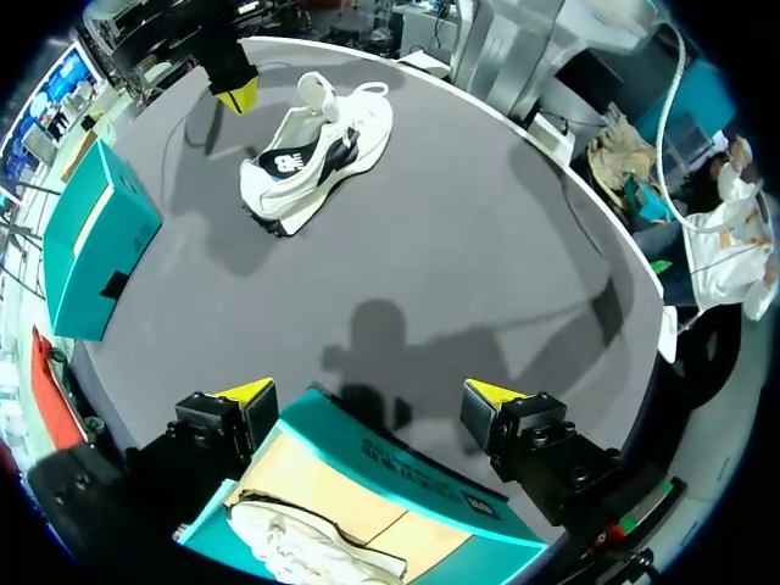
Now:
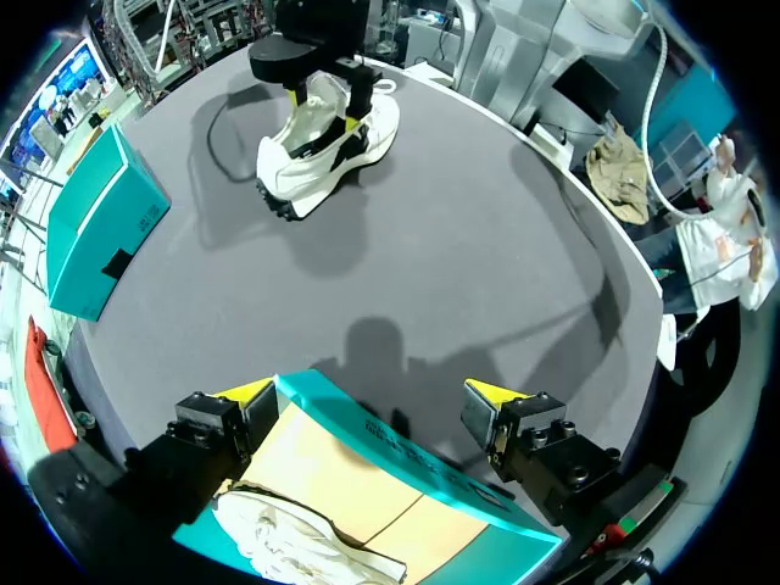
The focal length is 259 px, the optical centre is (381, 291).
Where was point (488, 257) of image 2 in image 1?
[485, 267]
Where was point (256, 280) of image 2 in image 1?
[251, 299]
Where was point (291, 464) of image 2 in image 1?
[295, 474]
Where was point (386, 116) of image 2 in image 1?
[379, 120]
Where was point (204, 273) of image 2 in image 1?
[200, 291]
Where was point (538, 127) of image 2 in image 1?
[538, 116]
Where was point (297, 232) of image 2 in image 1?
[290, 247]
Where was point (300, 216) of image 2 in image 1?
[290, 233]
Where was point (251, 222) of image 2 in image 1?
[242, 239]
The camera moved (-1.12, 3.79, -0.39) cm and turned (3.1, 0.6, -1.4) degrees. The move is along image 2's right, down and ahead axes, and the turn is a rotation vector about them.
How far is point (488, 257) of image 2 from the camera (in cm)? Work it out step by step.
In image 1: (485, 267)
Lens distortion: small
With the camera's turn undone = (485, 267) rotated by (-3.1, -0.6, 1.4) degrees = (482, 284)
Parallax in y = 284 − 257 = 27 px
Pixels from centre = 284 − 291 = -7 px
Depth = (focal length × move down − pixels from centre × move ahead) / parallax = (259 × 3.79 − (-7) × (-0.39)) / 27 = (981.61 − 2.73) / 27 = 978.88 / 27 = 36.3 cm
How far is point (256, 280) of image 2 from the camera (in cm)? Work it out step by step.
In image 1: (251, 299)
Lens distortion: too large to triangulate
Depth ≈ 32.2 cm
